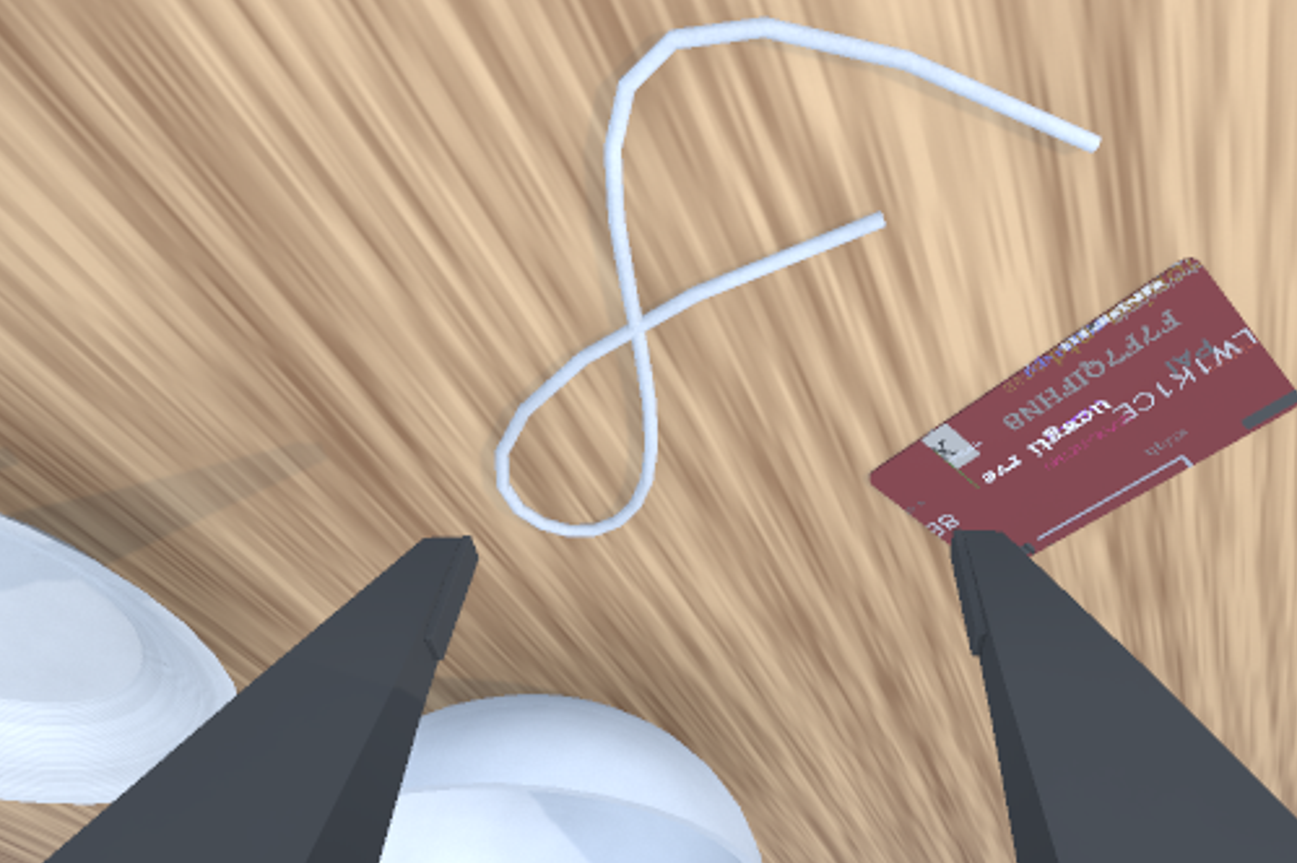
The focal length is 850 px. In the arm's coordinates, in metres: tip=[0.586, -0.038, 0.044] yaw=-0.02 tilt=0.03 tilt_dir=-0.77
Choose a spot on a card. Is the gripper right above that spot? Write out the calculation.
Card: at (1095, 417)
Going straight down, the gripper lands at: (723, 270)
Error right in the picture ≈ 0.083 m
Error up in the picture ≈ -0.040 m
Picture right, in the arm's axes = (cos(yaw), sin(yaw)) = (cos(-0.02), sin(-0.02)) = (1.000, -0.020)
Picture up, in the arm's axes = (-sin(yaw), cos(yaw)) = (0.020, 1.000)
Move = error right * picture right + error up * picture up = 0.083 * (1.000, -0.020) + (-0.040) * (0.020, 1.000) = (0.082, -0.042) m
Goal = tip + move = (0.586, -0.038) + (0.082, -0.042) = (0.668, -0.080) m
Length of the move = sqrt(0.082^2 + (-0.042)^2) = 0.092 m
Lined up (within 0.02 m)? 0.092 >= 0.02, so no
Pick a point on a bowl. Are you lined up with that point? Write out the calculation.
Bowl: at (557, 822)
Going straight down, the gripper lands at: (723, 270)
Error right in the picture ≈ -0.075 m
Error up in the picture ≈ -0.224 m
Picture right, in the arm's axes = (cos(yaw), sin(yaw)) = (cos(-0.02), sin(-0.02)) = (1.000, -0.020)
Picture up, in the arm's axes = (-sin(yaw), cos(yaw)) = (0.020, 1.000)
Move = error right * picture right + error up * picture up = -0.075 * (1.000, -0.020) + (-0.224) * (0.020, 1.000) = (-0.079, -0.223) m
Goal = tip + move = (0.586, -0.038) + (-0.079, -0.223) = (0.507, -0.261) m
Length of the move = sqrt((-0.079)^2 + (-0.223)^2) = 0.237 m
Lined up (within 0.02 m)? 0.237 >= 0.02, so no
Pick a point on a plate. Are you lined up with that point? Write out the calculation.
Plate: at (50, 666)
Going straight down, the gripper lands at: (723, 270)
Error right in the picture ≈ -0.205 m
Error up in the picture ≈ -0.121 m
Picture right, in the arm's axes = (cos(yaw), sin(yaw)) = (cos(-0.02), sin(-0.02)) = (1.000, -0.020)
Picture up, in the arm's axes = (-sin(yaw), cos(yaw)) = (0.020, 1.000)
Move = error right * picture right + error up * picture up = -0.205 * (1.000, -0.020) + (-0.121) * (0.020, 1.000) = (-0.207, -0.117) m
Goal = tip + move = (0.586, -0.038) + (-0.207, -0.117) = (0.379, -0.155) m
Length of the move = sqrt((-0.207)^2 + (-0.117)^2) = 0.238 m
Lined up (within 0.02 m)? 0.238 >= 0.02, so no
